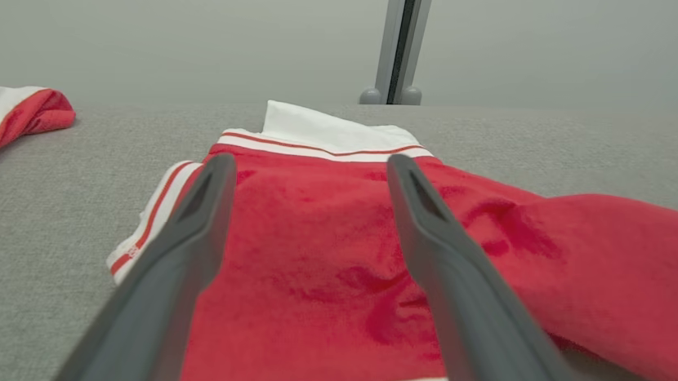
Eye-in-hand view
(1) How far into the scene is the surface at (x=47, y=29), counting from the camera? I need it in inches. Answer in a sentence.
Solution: The range from the camera to the surface at (x=47, y=29) is 23.6 inches.
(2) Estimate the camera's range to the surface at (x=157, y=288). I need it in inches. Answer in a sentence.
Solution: The estimated depth of the surface at (x=157, y=288) from the camera is 2.7 inches.
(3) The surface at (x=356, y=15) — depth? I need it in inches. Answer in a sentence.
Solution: The distance between the camera and the surface at (x=356, y=15) comes out to 26.4 inches.
